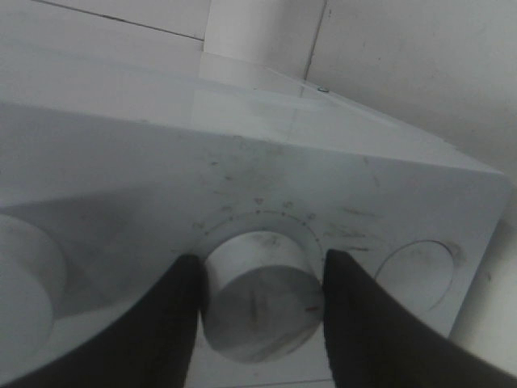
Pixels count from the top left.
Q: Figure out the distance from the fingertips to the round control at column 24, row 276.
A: It measures 0.061 metres.
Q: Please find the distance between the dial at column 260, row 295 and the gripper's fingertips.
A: Close to 0.013 metres.
